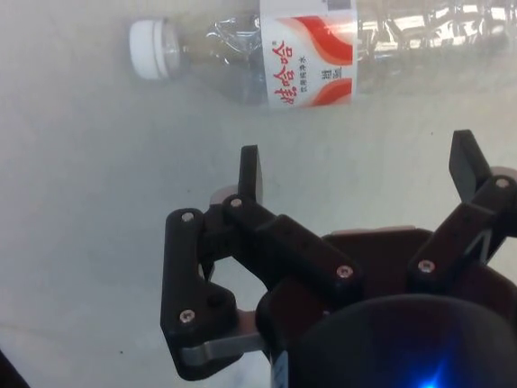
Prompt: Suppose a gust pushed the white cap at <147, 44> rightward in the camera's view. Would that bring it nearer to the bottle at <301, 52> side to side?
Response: yes

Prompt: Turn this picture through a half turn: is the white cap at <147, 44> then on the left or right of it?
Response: right

